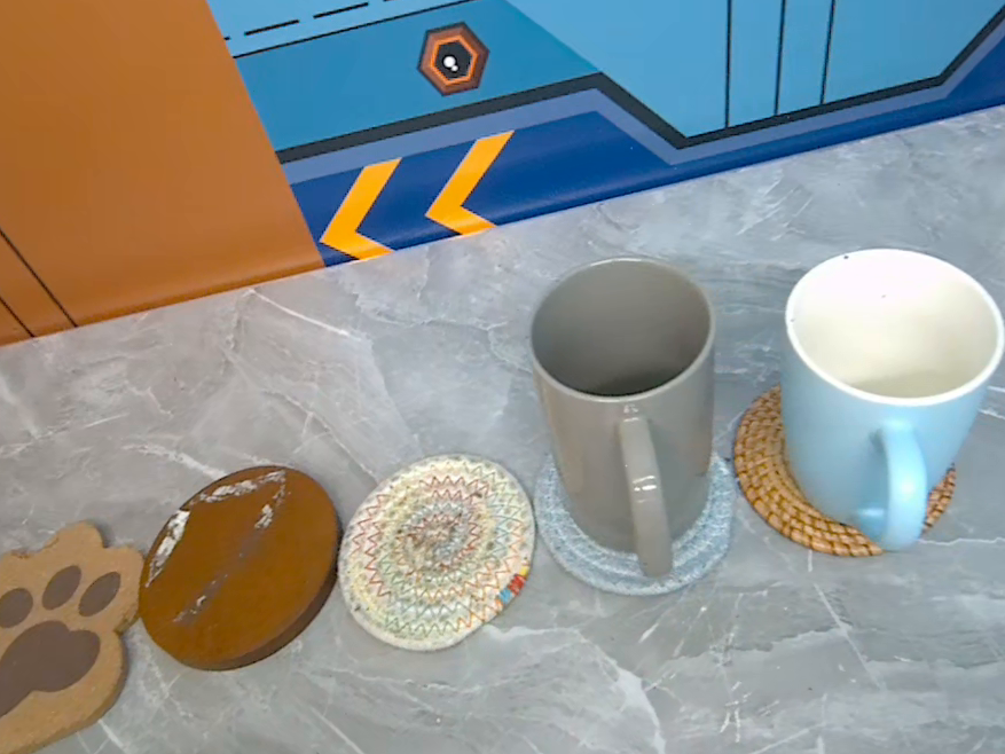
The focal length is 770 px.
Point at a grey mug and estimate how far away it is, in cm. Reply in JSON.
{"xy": [626, 317], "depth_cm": 36.1}
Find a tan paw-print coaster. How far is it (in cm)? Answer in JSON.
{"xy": [30, 657], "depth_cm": 40.2}
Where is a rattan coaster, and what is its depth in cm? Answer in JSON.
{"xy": [764, 476], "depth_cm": 40.3}
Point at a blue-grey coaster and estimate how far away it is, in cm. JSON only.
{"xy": [604, 566], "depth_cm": 38.4}
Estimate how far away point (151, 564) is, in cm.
42.0
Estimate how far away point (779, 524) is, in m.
0.39
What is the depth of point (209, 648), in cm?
38.6
